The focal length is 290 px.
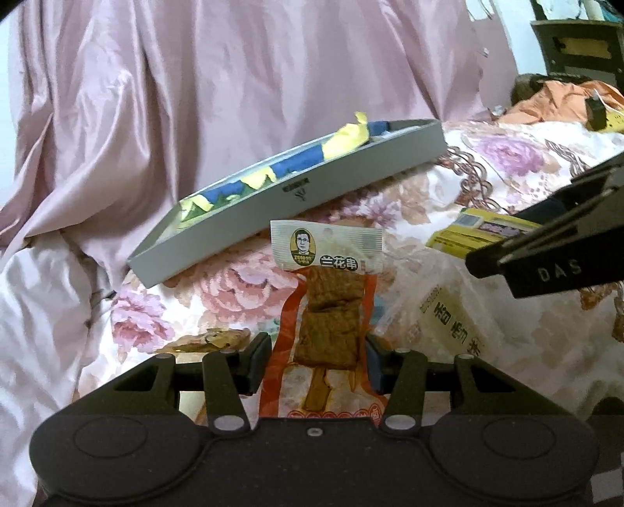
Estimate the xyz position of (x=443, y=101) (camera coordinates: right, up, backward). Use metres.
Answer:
(0.300, 0.394, -0.553)

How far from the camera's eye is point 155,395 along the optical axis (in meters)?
0.07

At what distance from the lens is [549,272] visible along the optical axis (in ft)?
0.27

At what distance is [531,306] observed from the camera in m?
0.18

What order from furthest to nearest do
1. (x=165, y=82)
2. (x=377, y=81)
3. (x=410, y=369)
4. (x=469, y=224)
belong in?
(x=377, y=81) > (x=165, y=82) > (x=469, y=224) > (x=410, y=369)

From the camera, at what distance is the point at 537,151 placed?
0.25 m

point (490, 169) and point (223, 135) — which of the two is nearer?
point (490, 169)

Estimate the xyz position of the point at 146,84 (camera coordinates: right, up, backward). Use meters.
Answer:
(-0.287, 0.316, -0.360)

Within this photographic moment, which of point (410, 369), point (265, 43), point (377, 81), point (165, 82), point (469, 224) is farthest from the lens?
point (377, 81)

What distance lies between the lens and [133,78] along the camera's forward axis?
35.1cm

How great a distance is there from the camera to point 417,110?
1.943 ft

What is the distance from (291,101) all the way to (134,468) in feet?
1.91

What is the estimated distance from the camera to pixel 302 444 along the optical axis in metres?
0.05

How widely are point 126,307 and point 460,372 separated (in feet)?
1.17

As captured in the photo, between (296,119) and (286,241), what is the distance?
433 millimetres

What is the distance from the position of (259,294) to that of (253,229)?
7.2 centimetres

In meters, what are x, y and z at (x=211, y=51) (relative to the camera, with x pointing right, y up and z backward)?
(-0.215, 0.449, -0.448)

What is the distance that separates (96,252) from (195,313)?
223 millimetres

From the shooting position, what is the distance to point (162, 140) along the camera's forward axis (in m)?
0.42

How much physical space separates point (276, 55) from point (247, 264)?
1.395 ft

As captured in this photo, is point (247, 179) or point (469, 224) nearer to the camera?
point (469, 224)

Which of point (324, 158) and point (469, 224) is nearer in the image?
point (469, 224)

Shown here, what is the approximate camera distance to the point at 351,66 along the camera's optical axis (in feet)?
1.62
